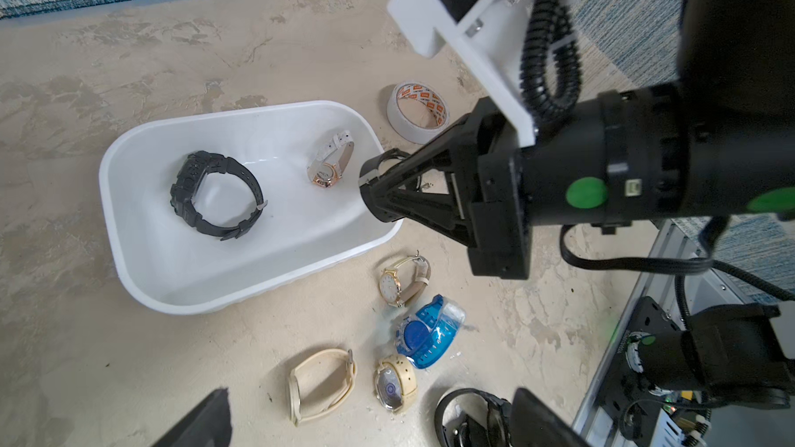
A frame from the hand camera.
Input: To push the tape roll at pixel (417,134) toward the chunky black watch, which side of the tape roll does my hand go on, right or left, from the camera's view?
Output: right
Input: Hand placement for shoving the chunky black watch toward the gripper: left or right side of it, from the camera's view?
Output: left
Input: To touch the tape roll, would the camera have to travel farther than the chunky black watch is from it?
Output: yes
